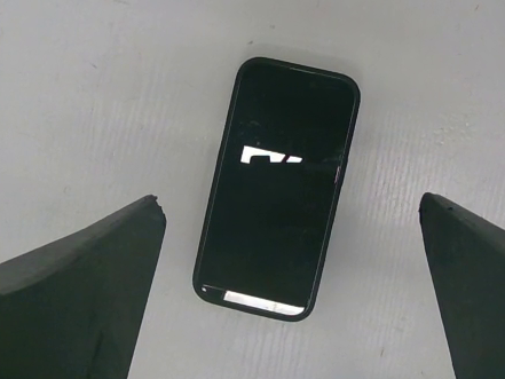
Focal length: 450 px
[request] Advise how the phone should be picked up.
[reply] Grip it gently by its long side edges and avoid pressing on the screen.
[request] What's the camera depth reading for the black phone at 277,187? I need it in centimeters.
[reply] 26.6 centimetres
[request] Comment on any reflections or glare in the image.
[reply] Bright white reflections show on the dark glossy screen, near its upper part and along its bottom edge.
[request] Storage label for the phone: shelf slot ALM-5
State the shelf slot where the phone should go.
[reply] ALM-5
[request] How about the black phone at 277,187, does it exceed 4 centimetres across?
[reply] Yep
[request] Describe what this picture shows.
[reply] A black phone with a dark screen lies slightly tilted on a scuffed whitish surface, with dark gripper fingers at the left and right edges.
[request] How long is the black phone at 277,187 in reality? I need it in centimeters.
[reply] 15.1 centimetres
